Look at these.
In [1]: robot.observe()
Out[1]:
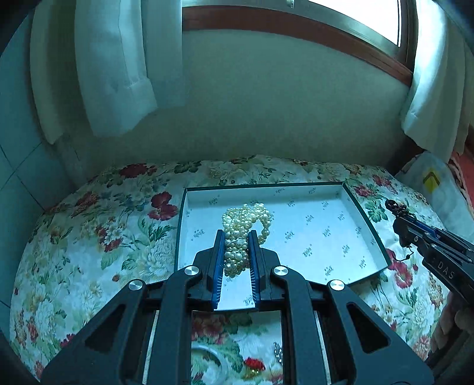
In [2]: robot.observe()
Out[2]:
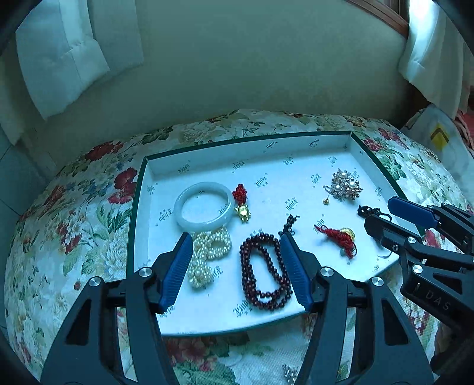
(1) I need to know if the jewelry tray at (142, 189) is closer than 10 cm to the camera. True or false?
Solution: False
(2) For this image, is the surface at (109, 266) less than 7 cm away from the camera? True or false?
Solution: False
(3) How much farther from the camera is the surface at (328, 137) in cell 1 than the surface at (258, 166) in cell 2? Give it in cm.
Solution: 27.9
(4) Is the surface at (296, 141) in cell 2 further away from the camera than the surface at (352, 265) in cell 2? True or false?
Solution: True
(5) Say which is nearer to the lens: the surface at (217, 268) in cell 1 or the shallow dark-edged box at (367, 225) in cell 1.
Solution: surface at (217, 268) in cell 1
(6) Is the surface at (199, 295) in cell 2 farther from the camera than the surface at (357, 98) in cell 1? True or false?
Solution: False
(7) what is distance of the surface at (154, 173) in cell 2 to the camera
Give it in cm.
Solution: 24.0
